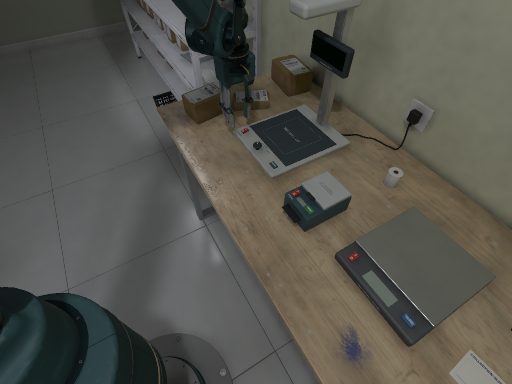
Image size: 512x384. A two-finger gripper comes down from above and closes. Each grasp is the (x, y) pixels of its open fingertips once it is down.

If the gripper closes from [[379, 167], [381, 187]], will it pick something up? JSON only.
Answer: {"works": false, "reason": "slips"}

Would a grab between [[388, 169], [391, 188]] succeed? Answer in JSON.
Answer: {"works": true}

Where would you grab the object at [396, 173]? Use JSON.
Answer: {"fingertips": [[382, 174], [402, 183]]}

